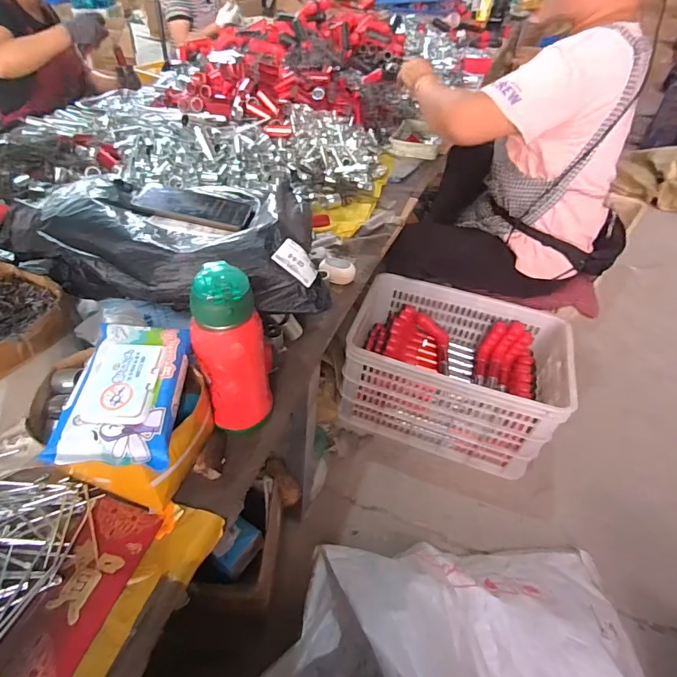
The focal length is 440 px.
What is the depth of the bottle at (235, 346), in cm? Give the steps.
Edge pixels: (205, 263), (253, 428)
Real span ≈ 19.4 cm
Span in the image = √((253 - 205)² + (428 - 263)²) = 172 px
Distance from the camera = focal length · real span / span in the image = 440 · 19.4 / 172 = 49.6 cm
